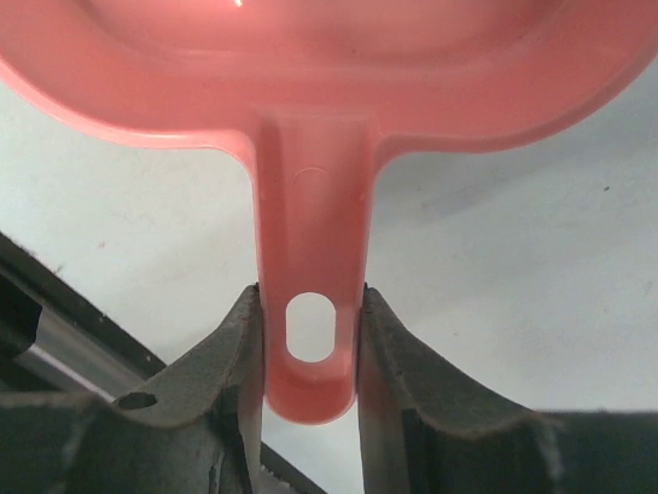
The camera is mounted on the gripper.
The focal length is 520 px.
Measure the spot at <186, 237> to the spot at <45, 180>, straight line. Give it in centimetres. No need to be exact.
Approximately 5 centimetres.
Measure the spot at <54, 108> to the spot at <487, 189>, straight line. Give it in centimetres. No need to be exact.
Approximately 14 centimetres.
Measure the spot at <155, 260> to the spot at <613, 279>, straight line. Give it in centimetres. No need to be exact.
Approximately 20 centimetres.
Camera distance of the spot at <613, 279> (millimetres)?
It's roughly 237 millimetres from the lens.
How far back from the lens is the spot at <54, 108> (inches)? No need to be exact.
Somewhere near 4 inches.
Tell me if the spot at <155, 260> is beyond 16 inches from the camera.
no
